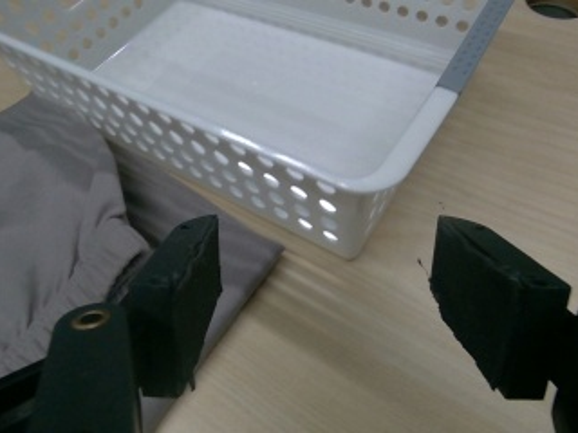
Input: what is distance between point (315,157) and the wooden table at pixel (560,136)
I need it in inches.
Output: Straight line: 6.1 in.
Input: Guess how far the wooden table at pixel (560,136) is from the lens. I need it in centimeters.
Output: 24.5 cm from the camera.
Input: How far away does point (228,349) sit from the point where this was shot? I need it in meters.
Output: Around 0.198 m.
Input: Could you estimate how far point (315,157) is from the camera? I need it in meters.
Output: 0.256 m, roughly.
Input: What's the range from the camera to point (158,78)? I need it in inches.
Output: It's roughly 12.4 in from the lens.
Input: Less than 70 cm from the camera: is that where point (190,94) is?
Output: yes
